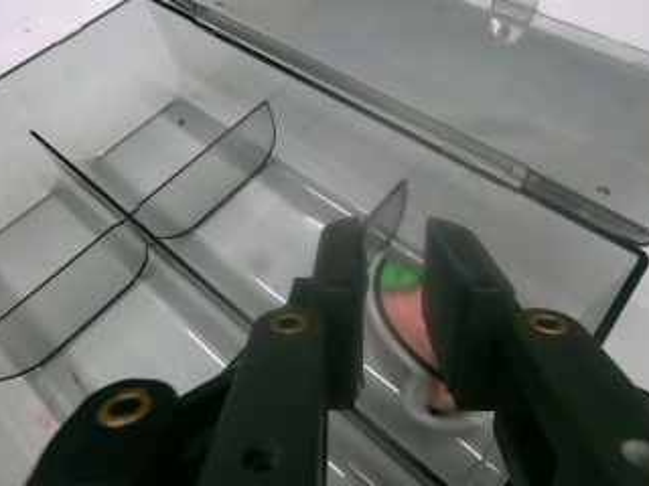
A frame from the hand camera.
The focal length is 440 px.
Estimate depth: the thin upright divider located at (388, 215).
0.131m
Looking at this photo, is the surface at (408, 436) or the surface at (635, 90) farther from where the picture was taken?
the surface at (635, 90)
